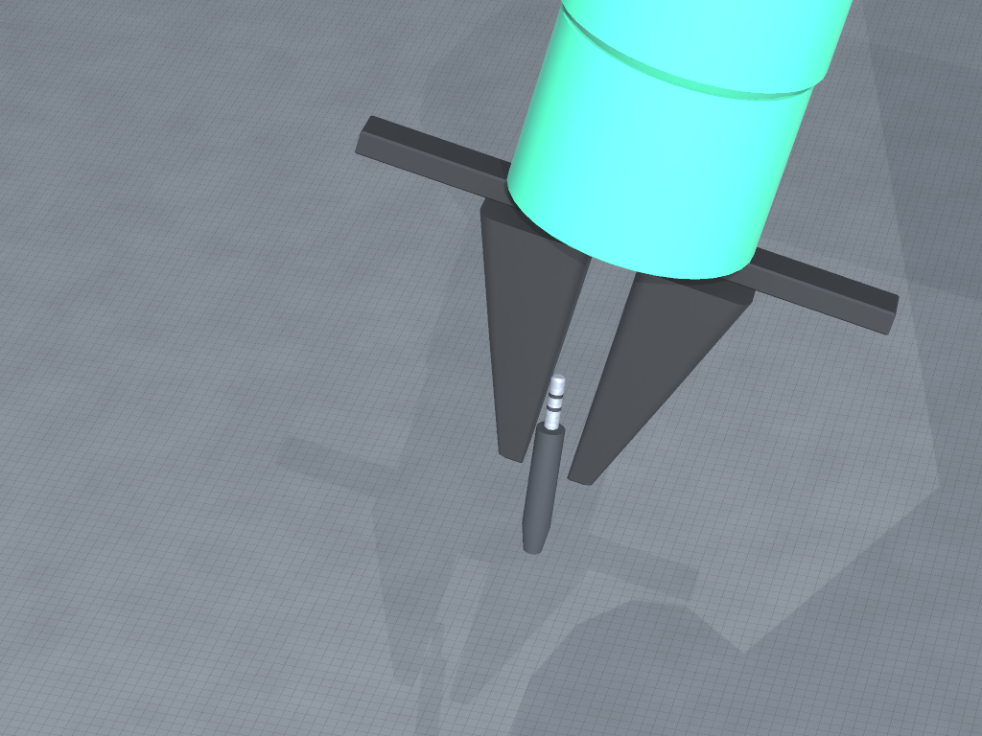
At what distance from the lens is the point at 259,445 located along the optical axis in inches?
114.49

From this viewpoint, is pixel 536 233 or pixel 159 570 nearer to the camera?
pixel 536 233

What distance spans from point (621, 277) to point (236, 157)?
17.00 inches

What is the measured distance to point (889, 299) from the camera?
0.780 meters

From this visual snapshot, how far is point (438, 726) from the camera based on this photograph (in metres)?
2.601

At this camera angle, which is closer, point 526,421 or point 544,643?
point 526,421

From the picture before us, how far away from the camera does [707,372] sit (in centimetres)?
298.5

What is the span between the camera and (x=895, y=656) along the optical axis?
2659mm

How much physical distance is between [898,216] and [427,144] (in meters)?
2.442

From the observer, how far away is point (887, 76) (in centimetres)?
340.8

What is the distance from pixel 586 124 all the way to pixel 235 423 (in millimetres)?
2205

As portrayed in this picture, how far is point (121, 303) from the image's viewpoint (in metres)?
3.093

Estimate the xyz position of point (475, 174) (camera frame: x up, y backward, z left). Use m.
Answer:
(0.045, -0.779, 0.004)

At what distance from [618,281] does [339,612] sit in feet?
1.754

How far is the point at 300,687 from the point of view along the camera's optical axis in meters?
2.642

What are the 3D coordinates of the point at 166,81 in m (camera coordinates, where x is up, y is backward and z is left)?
(0.290, -3.425, 0.329)
